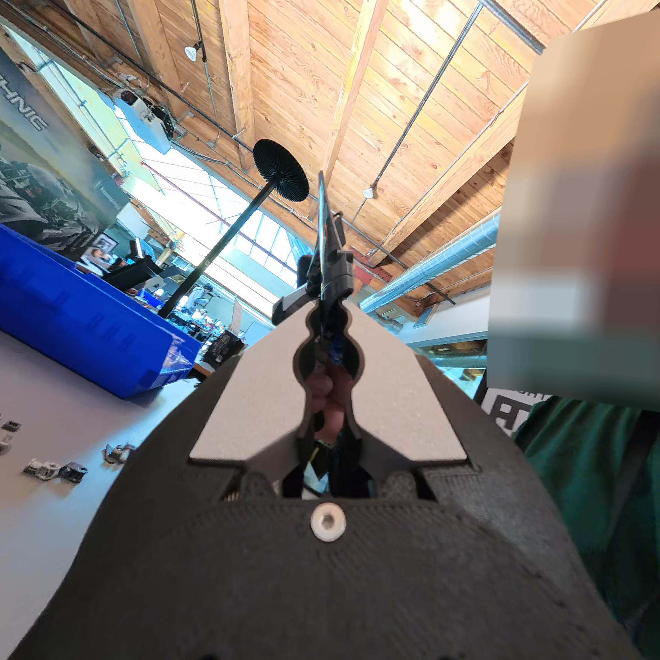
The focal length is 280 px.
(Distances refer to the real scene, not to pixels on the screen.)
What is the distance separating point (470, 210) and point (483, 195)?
23.9 cm

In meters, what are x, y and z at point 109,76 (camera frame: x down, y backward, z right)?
(-3.576, -3.900, -3.106)

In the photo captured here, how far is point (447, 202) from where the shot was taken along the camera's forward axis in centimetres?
312.2

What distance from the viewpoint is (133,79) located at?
3928mm

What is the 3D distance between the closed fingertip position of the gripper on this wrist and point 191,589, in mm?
124

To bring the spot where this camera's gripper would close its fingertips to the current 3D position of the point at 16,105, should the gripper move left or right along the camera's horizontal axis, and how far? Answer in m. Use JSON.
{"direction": "left", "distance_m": 0.375}

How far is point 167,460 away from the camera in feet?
0.207

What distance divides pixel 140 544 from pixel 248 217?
180.6 centimetres

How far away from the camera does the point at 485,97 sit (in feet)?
7.003

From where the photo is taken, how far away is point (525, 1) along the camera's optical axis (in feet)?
5.406

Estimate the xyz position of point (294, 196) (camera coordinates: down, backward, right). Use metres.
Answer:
(-0.870, -1.808, -0.230)

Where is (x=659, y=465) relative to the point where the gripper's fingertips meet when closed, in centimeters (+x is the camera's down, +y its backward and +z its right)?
(11.6, -5.3, 24.3)

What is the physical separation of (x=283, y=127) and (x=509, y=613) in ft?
14.523

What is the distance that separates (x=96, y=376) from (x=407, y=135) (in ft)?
10.764

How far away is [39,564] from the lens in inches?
5.36

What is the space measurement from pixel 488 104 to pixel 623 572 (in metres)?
2.949

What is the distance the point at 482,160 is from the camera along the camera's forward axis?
225.4 cm

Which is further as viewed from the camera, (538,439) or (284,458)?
(538,439)

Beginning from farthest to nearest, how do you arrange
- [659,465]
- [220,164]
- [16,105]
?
[220,164] > [16,105] > [659,465]

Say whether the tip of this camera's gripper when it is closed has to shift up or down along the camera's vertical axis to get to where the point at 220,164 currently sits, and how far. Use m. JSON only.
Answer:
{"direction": "up", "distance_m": 2.608}

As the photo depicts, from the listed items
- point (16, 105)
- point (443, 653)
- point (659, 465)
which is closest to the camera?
point (443, 653)

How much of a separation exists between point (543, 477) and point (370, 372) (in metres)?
0.296

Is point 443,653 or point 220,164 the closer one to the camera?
point 443,653

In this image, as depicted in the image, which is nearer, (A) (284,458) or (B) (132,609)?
(B) (132,609)

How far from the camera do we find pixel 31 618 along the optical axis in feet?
0.383

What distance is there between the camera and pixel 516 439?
1.126 feet

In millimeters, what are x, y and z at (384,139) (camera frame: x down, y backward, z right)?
(-1997, -2896, 573)
